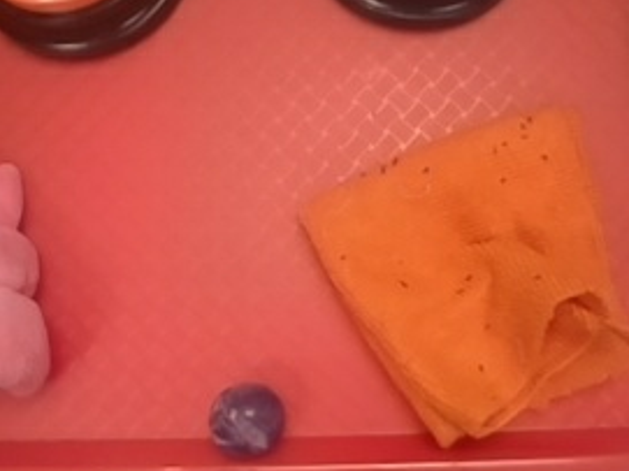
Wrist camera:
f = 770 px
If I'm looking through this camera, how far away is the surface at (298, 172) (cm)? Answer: 29.2
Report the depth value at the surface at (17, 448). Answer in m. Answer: 0.280
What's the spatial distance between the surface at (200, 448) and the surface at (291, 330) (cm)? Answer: 5.4
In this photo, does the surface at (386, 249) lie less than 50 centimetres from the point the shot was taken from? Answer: yes
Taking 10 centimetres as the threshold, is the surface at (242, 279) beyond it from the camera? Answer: yes
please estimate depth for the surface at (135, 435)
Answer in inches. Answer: 11.1
